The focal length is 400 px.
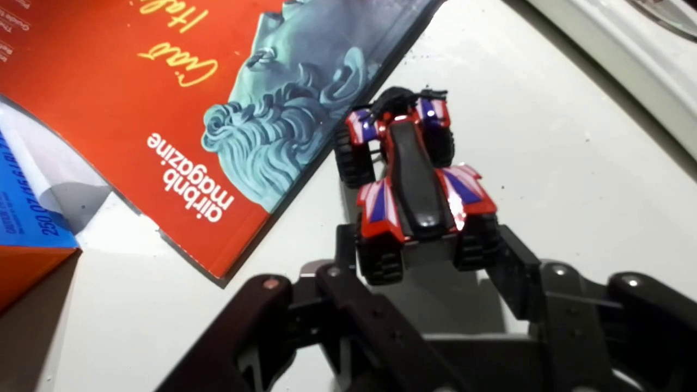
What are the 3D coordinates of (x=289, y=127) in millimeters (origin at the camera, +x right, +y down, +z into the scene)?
(-33, -38, 213)

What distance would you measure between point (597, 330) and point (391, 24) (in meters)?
0.174

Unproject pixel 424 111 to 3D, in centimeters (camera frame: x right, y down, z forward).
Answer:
(2.9, -3.4, 15.7)

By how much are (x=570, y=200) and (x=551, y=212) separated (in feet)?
0.034

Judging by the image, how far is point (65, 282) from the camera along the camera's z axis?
0.232 m

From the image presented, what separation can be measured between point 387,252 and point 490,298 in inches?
3.37

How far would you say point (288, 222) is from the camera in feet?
0.695

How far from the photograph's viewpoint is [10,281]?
8.42 inches

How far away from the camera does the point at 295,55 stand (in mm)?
219

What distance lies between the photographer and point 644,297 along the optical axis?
0.356ft

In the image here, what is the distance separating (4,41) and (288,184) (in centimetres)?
18.6

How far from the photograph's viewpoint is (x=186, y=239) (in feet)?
0.708

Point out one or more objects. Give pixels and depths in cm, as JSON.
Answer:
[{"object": "toy car", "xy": [411, 182], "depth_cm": 13.1}]

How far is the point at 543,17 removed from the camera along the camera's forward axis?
0.679ft

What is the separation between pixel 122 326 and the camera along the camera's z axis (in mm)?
220

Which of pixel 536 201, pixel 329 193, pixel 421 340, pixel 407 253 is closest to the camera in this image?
pixel 421 340

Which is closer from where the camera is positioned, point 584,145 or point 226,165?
point 584,145

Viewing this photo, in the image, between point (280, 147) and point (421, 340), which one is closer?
point (421, 340)
